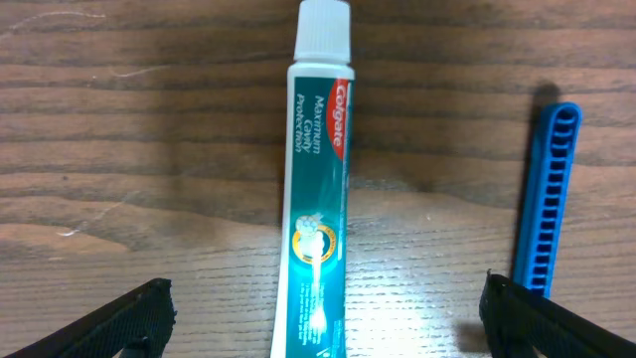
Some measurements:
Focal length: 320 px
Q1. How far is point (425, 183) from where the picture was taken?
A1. 4.9 inches

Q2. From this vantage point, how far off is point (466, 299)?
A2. 5.2 inches

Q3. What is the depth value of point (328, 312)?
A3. 4.7 inches

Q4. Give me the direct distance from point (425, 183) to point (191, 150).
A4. 3.6 inches

